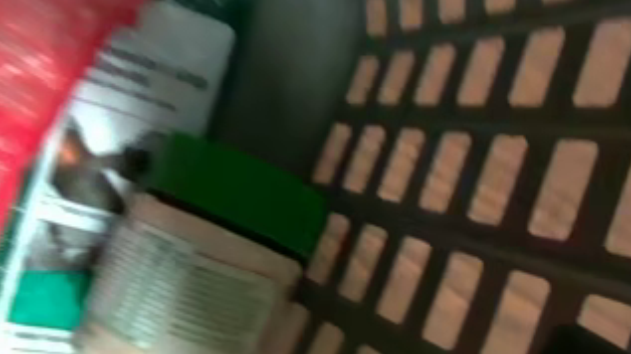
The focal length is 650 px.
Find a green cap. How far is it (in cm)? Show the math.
Pixel: (219, 179)
Edges: (155, 156), (322, 228)
Span in the image = √((322 − 155)² + (228 − 156)²) = 182 px
Actual span ≈ 6.5 cm
Depth = focal length × actual span / span in the image = 650 × 6.5 / 182 = 23.2 cm
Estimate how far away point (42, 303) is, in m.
0.242
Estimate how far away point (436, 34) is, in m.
0.234
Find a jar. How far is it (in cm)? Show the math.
Pixel: (213, 239)
Edges: (112, 240), (276, 313)
Span in the image = √((276 − 112)² + (313 − 240)²) = 180 px
Actual span ≈ 6.1 cm
Depth = focal length × actual span / span in the image = 650 × 6.1 / 180 = 22.0 cm
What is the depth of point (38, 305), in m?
0.241
